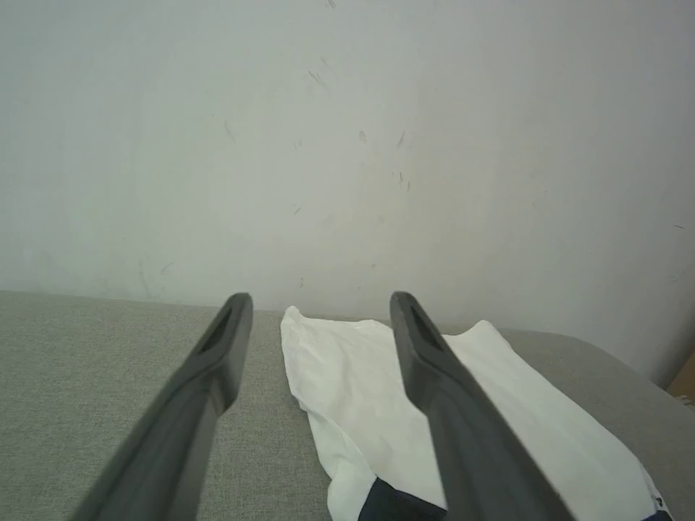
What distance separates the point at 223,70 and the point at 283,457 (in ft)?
1.596

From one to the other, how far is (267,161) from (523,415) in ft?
1.546

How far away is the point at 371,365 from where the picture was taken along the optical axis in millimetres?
405

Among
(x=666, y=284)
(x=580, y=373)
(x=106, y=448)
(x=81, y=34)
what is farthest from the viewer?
(x=666, y=284)

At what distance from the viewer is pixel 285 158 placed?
1.808 ft

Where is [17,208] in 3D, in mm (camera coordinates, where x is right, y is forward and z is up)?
(-491, 496, 78)

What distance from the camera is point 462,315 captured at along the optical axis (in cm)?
75.1

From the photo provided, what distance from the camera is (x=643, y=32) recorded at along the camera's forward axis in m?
0.599

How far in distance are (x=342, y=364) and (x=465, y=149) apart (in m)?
0.425

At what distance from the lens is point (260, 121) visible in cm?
52.3

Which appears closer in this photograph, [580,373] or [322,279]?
[580,373]

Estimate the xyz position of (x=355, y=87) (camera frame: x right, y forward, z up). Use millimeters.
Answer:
(11, 534, 262)

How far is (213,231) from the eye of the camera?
57.1cm

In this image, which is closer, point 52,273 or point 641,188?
point 52,273

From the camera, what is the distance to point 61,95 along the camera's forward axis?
0.455 meters

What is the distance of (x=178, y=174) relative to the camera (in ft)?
1.730

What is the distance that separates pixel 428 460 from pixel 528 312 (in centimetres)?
58.7

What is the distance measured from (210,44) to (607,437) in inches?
25.78

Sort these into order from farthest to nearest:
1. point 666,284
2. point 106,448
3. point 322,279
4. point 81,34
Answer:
point 666,284
point 322,279
point 81,34
point 106,448

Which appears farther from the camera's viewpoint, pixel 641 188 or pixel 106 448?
pixel 641 188

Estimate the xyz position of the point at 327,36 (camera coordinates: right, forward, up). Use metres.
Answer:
(-0.029, 0.499, 0.321)

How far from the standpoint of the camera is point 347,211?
1.991ft

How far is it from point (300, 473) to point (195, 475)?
22.8cm
